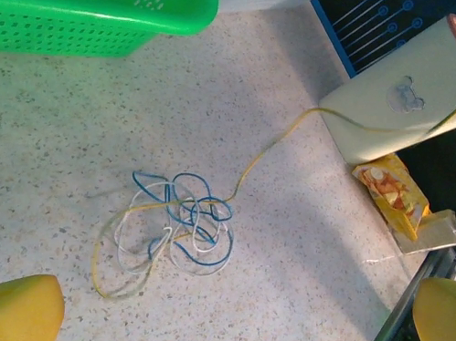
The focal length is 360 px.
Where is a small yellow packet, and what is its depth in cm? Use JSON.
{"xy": [399, 199], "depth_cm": 51.2}
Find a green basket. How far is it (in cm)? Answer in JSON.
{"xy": [97, 2], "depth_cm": 21.6}
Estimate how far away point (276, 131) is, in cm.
45.3
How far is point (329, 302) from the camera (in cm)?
39.8
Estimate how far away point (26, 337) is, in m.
0.080
